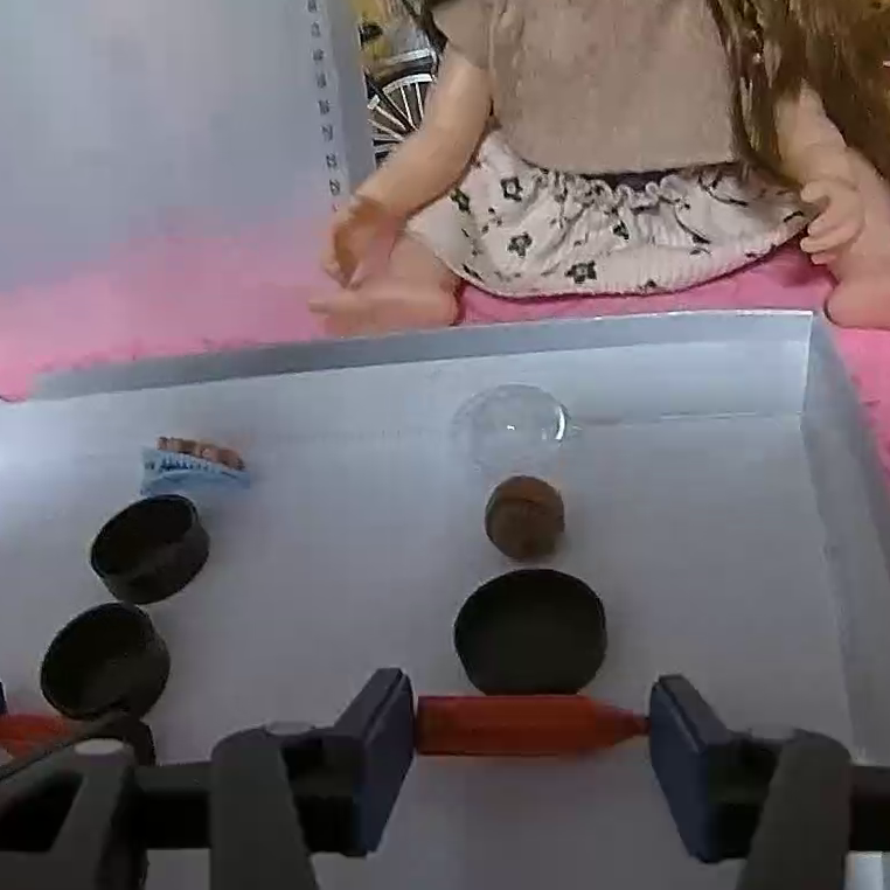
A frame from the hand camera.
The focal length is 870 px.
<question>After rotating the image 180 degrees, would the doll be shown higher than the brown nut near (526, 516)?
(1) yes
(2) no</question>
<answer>(2)</answer>
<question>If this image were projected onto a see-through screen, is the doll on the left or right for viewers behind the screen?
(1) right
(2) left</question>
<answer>(2)</answer>
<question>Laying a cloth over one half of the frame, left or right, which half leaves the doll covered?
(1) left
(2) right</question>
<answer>(2)</answer>
